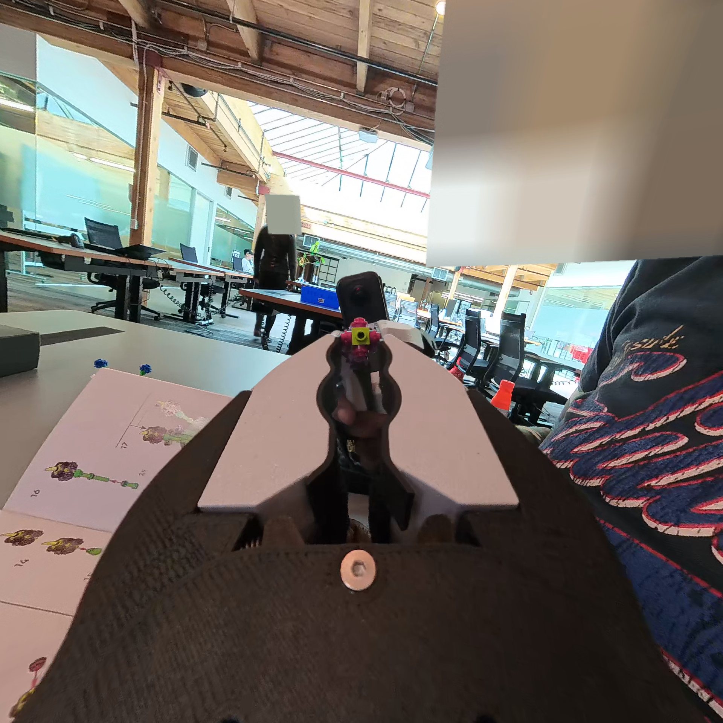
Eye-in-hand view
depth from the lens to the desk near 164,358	52.4 cm
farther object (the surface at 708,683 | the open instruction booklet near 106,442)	the open instruction booklet near 106,442
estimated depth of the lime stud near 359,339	13.0 cm
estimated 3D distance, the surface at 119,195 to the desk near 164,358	565.2 cm
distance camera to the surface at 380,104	365.8 cm
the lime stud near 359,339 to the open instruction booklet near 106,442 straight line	20.1 cm
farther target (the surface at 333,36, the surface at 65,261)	the surface at 333,36
